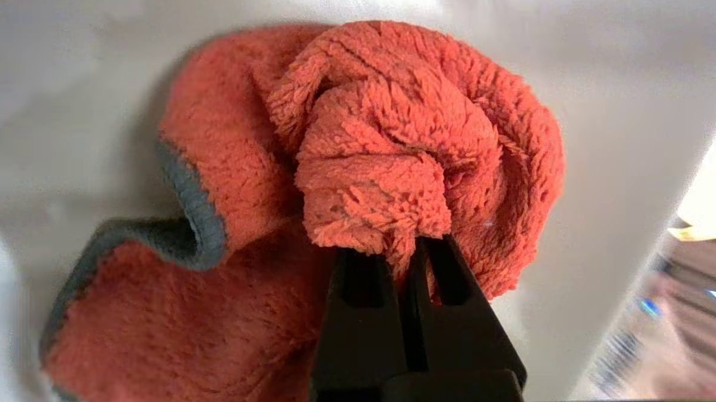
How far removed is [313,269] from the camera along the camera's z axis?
11.3 cm

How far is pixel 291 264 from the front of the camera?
113 mm

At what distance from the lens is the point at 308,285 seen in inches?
4.44

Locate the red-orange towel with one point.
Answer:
[358,165]

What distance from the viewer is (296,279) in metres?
0.112

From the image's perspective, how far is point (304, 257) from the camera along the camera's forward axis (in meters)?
0.113
